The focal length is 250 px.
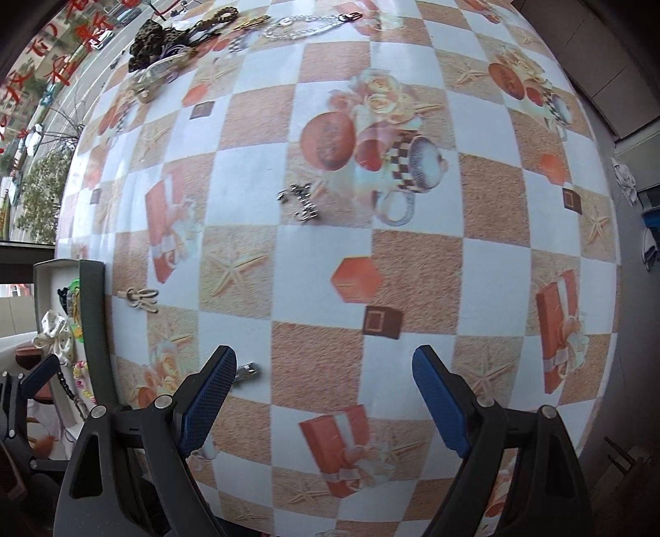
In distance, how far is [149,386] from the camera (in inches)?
7.72

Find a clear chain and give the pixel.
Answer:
(297, 24)

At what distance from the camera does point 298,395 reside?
0.173 m

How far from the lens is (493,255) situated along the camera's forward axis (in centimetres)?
15.1

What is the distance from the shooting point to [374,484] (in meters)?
0.164

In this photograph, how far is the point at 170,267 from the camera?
0.620 ft

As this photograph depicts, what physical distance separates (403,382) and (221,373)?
0.125m

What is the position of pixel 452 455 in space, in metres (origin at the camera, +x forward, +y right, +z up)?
(0.154, 0.108, -0.144)

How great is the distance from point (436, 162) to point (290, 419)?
221mm

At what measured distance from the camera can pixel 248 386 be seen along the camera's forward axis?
0.179m

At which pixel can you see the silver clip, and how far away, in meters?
(247, 371), 0.174 meters

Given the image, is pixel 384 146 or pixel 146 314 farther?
pixel 146 314

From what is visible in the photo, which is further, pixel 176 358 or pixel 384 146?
pixel 176 358

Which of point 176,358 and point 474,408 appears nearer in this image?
point 474,408

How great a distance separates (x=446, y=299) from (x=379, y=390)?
3.10 inches

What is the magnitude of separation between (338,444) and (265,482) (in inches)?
3.52

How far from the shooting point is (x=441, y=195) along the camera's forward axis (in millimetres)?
156

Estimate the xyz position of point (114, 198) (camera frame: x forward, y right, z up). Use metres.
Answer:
(0.203, -0.237, 0.094)

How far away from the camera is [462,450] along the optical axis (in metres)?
0.055
